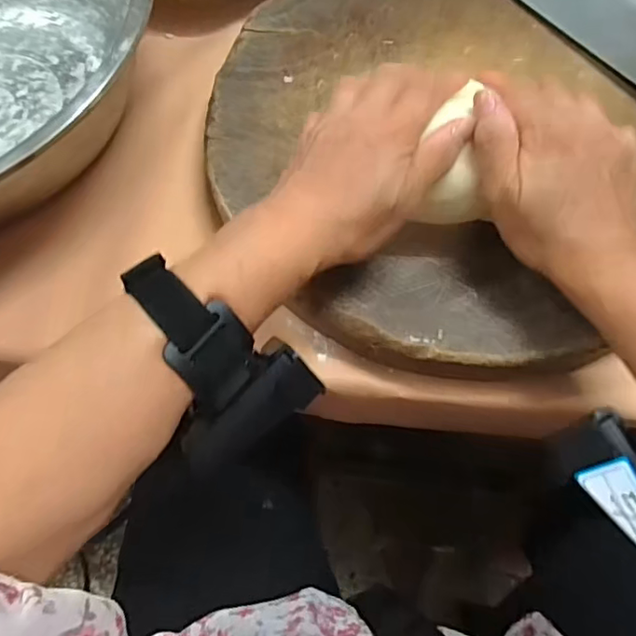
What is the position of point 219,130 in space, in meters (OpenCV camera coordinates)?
(-0.069, -0.133, 0.379)

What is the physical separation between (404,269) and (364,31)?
21.1 centimetres

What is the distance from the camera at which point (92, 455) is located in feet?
0.74

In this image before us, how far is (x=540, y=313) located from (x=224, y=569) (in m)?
0.32

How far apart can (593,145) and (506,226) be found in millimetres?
57

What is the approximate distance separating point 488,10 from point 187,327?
354 millimetres

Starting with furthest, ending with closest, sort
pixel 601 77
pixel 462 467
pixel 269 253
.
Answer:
pixel 462 467, pixel 601 77, pixel 269 253

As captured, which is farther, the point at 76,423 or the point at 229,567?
the point at 229,567

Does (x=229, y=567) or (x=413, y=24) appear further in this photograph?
(x=229, y=567)

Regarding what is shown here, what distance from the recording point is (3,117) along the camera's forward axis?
1.462 ft

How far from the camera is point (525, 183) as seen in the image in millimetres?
267

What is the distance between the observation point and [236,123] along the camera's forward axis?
1.247 feet

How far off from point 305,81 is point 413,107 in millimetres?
141

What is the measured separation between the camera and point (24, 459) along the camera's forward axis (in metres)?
0.21

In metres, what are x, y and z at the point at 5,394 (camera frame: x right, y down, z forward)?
(-0.124, 0.030, 0.224)

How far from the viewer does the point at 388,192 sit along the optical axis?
0.27m

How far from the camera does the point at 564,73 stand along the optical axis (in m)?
0.39

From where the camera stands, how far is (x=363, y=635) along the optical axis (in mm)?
387

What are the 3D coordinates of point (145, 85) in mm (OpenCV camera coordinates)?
(-140, -190, 432)

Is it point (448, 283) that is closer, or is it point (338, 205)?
point (338, 205)

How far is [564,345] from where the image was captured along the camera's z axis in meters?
0.32

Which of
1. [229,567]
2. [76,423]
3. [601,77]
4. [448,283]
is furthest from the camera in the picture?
[229,567]

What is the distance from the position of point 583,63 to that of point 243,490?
1.394 ft
